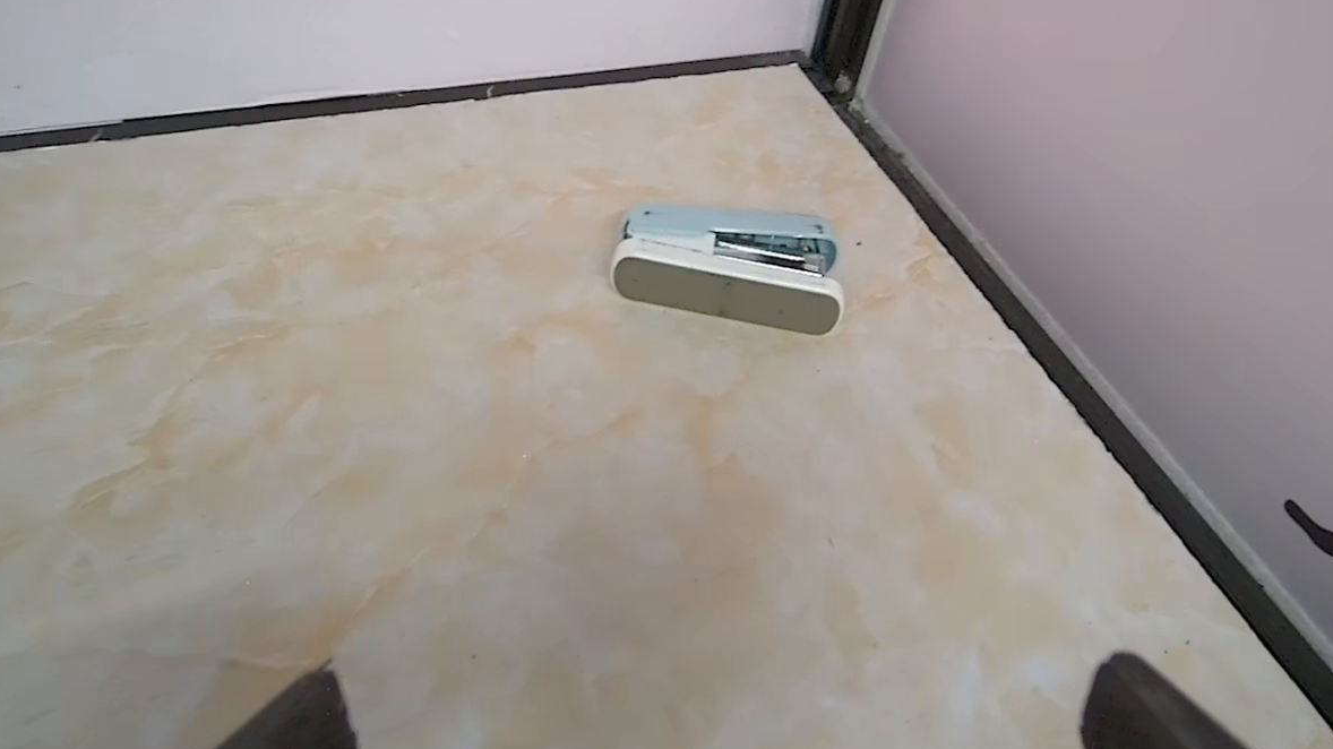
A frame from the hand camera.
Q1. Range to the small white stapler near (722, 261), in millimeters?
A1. 344

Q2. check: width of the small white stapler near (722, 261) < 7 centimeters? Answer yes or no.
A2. yes

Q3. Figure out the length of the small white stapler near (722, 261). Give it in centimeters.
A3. 9.7

